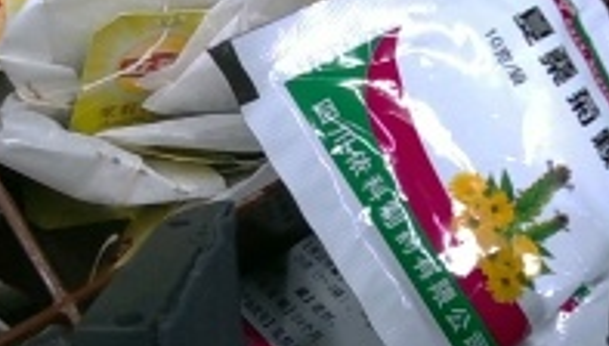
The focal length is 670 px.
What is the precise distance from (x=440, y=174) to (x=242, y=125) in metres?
0.037

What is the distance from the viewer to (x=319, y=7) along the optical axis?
4.60 inches

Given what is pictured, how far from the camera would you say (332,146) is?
0.111 m

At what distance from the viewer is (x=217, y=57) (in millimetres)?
110

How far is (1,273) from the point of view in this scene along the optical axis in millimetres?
100

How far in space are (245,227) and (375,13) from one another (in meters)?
0.044

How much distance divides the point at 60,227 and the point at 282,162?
0.051m

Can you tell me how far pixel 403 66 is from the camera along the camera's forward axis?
0.117 meters

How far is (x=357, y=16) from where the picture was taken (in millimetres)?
118

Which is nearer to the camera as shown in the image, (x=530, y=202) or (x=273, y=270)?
(x=530, y=202)

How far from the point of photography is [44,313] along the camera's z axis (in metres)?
0.098

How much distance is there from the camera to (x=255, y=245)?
0.129 meters

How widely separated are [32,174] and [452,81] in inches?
2.82

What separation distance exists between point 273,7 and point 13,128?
51 millimetres

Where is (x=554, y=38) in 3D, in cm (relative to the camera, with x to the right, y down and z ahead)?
(4.8, -2.6, 12.6)

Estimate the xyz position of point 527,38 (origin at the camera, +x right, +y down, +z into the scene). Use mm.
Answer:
(42, -25, 124)

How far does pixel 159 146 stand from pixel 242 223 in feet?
0.069

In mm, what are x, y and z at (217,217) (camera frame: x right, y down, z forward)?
(-11, 6, 91)

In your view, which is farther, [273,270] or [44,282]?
[273,270]

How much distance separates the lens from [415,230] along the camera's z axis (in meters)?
0.110
